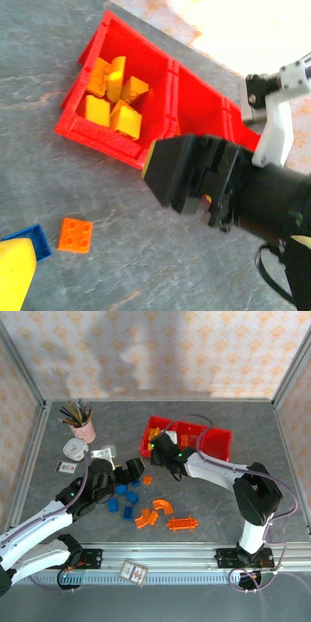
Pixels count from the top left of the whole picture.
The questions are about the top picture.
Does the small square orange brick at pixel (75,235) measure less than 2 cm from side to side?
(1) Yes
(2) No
(2)
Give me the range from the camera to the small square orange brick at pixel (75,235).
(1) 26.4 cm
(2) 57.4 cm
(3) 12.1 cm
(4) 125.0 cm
(1)
